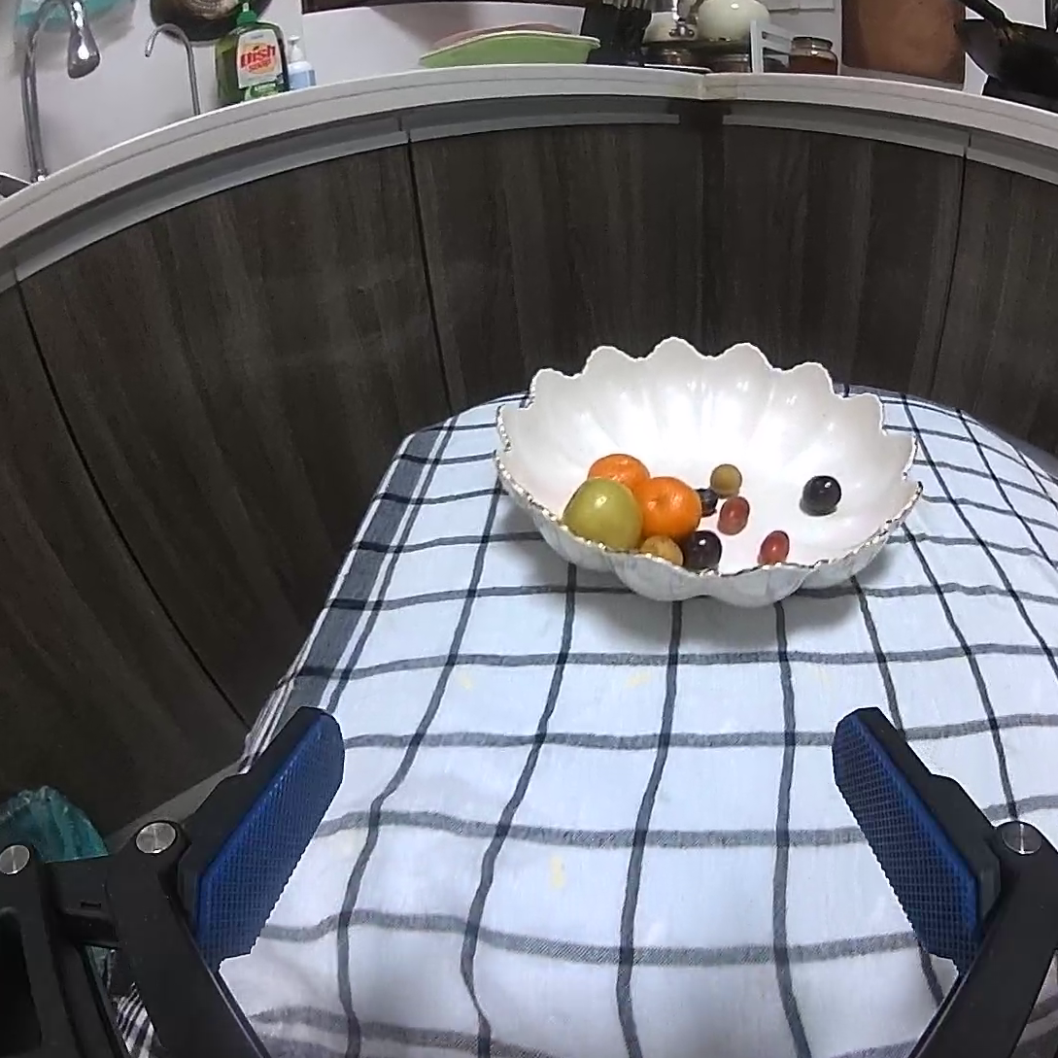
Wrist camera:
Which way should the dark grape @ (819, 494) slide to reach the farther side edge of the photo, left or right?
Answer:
Left
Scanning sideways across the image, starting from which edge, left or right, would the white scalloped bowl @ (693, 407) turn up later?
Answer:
Left
